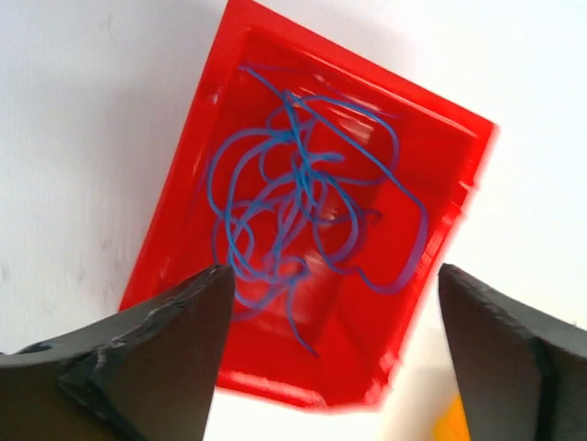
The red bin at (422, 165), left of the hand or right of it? right
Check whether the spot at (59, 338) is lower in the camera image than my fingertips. yes
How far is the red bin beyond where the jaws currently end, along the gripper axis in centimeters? 7.3
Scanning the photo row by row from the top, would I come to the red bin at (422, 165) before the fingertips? yes
